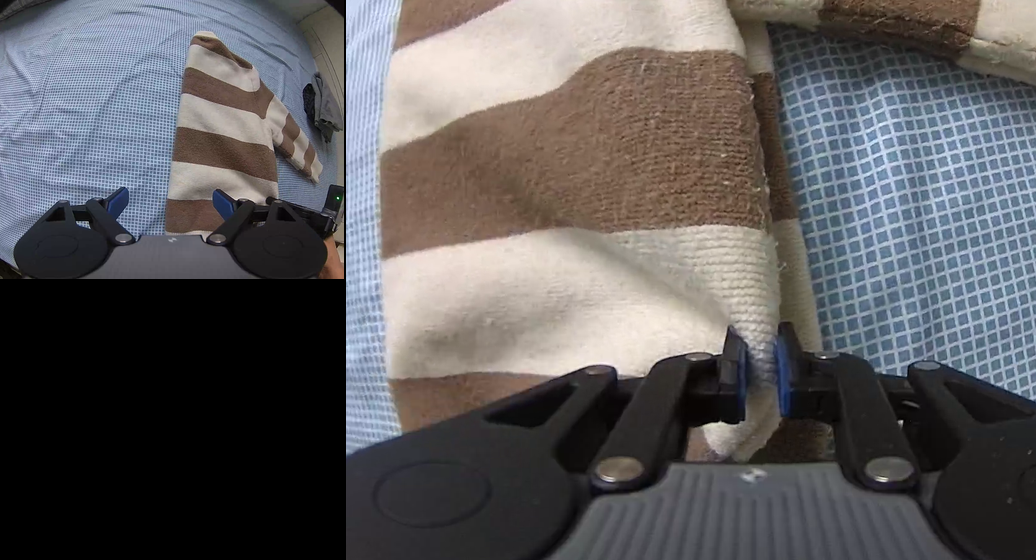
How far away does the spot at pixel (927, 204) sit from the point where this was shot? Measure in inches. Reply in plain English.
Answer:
Depth: 7.0 inches.
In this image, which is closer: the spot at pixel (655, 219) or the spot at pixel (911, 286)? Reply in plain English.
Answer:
Looks like the spot at pixel (655, 219).
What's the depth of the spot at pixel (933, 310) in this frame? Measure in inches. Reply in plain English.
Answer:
The depth is 6.9 inches.
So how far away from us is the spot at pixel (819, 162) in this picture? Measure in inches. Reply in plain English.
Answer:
Looks like 7.3 inches.
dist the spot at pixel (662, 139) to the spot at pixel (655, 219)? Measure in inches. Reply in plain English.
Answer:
Best guess: 1.1 inches.
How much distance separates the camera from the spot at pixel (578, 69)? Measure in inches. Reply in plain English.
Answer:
Roughly 6.2 inches.
